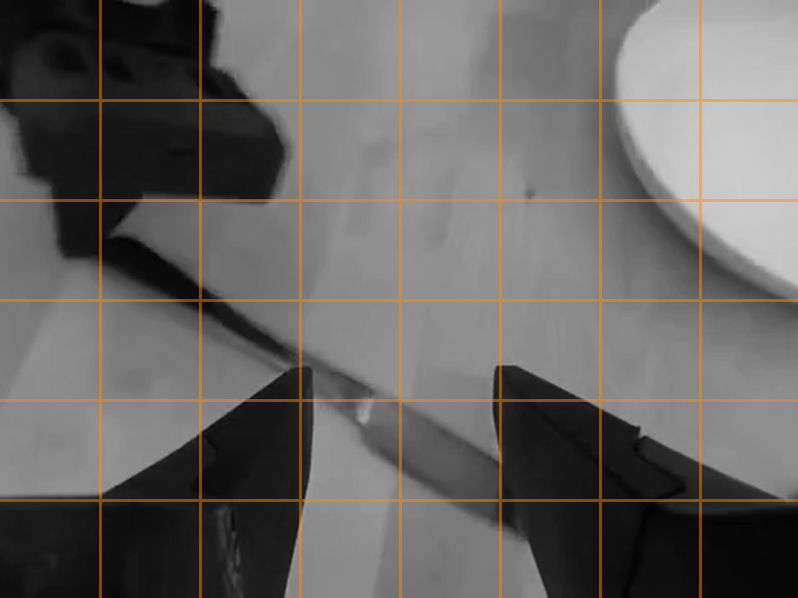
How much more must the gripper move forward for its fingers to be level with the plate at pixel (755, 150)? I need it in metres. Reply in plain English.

For the fingertips to be even with the plate at pixel (755, 150), the arm must advance 0.171 m.

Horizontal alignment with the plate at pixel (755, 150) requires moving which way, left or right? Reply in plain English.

Relative to my fingers, the plate at pixel (755, 150) is on my right.

